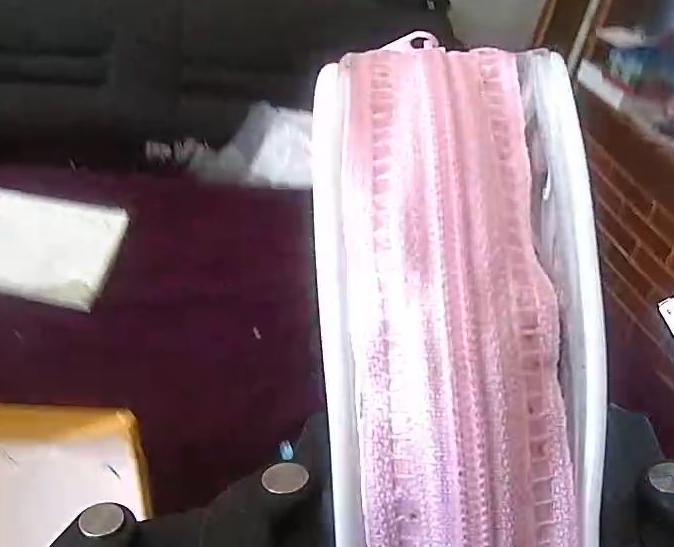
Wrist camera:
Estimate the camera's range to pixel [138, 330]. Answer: 60 centimetres.
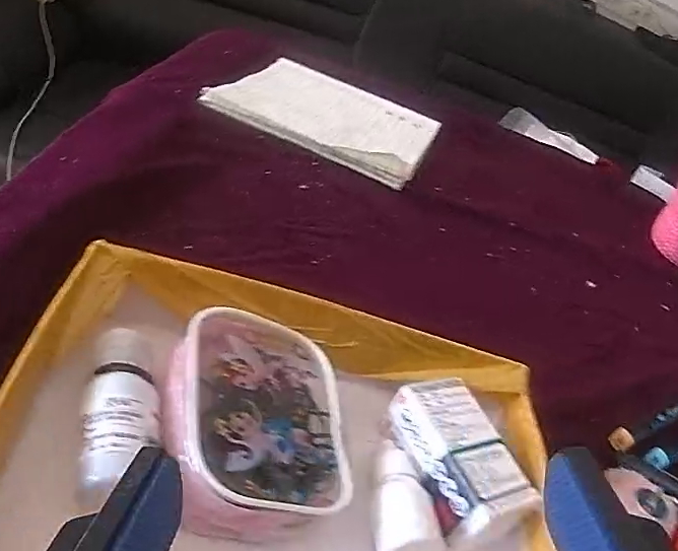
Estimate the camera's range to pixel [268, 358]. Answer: 26 centimetres.
